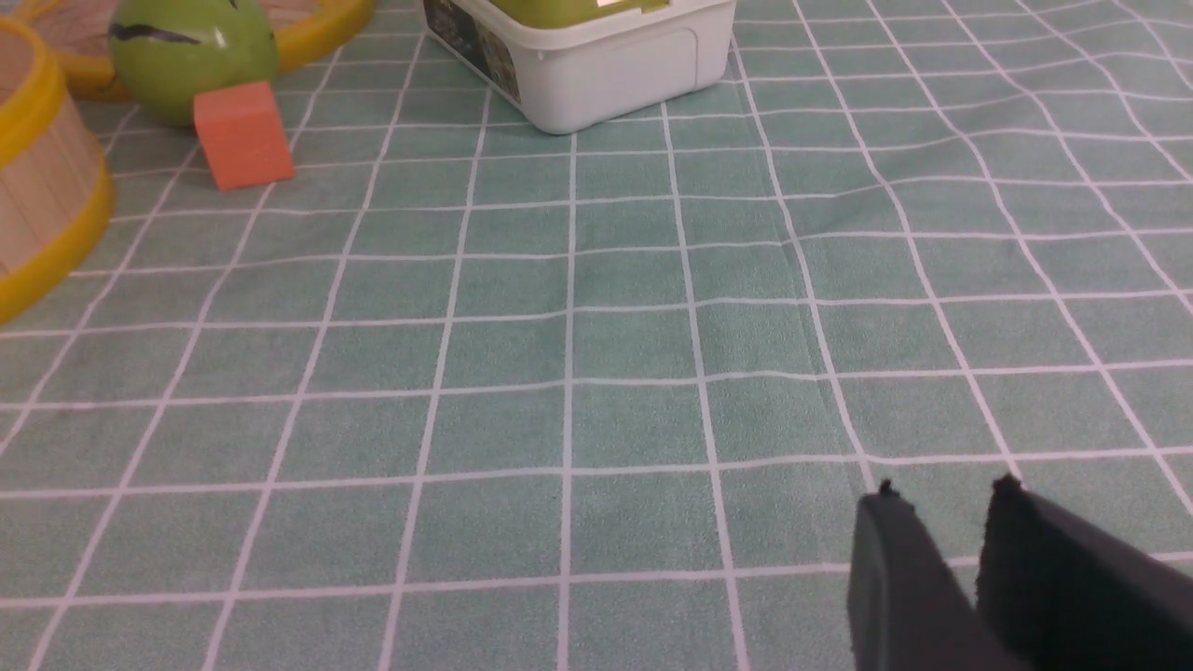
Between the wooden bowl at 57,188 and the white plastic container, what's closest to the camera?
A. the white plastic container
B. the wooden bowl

B

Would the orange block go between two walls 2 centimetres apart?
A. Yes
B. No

B

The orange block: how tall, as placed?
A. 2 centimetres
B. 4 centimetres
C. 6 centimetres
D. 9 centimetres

B

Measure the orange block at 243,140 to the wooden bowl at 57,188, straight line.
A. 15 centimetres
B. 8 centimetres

B

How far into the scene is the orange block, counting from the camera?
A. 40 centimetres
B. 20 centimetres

A

